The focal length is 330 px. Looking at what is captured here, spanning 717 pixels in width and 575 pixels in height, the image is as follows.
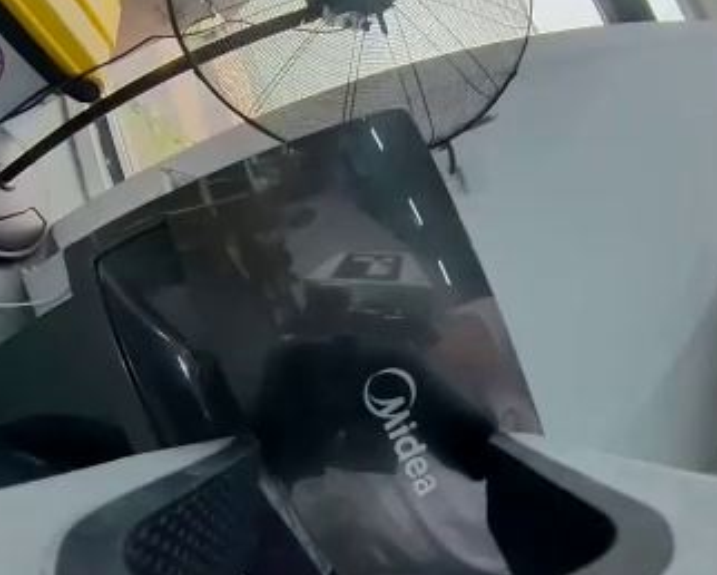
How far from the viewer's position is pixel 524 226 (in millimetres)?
958

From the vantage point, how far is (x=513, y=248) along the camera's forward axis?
3.171 feet

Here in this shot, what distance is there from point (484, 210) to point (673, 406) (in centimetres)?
134.6

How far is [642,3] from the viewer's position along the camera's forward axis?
1103mm

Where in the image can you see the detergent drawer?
(381, 355)

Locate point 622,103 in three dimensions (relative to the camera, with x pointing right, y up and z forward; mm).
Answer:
(955, 669, 916)

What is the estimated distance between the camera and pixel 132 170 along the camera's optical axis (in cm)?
118.3

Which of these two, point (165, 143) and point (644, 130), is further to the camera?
point (165, 143)

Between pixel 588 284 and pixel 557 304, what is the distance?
0.145 metres

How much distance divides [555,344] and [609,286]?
29.6 centimetres

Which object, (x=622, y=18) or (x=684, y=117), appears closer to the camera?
(x=684, y=117)

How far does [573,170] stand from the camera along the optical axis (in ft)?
3.091

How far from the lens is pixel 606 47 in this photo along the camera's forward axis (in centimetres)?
88.1

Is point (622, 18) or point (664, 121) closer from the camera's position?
point (664, 121)

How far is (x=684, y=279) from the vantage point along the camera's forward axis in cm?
104.1

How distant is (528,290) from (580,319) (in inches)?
9.75

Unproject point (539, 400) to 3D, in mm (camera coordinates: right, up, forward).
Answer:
(629, -403, 1055)

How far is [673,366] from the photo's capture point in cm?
110.1
